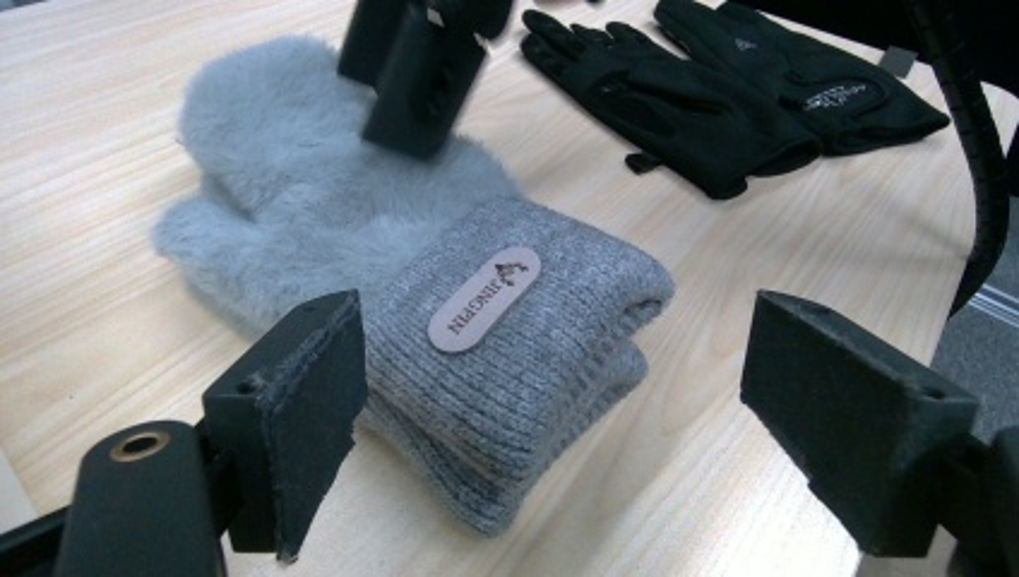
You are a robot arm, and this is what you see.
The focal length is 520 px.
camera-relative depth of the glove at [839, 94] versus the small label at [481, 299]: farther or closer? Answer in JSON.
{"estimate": "farther"}
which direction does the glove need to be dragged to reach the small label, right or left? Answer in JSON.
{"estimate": "left"}
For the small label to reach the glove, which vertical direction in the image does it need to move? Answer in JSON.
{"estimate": "up"}
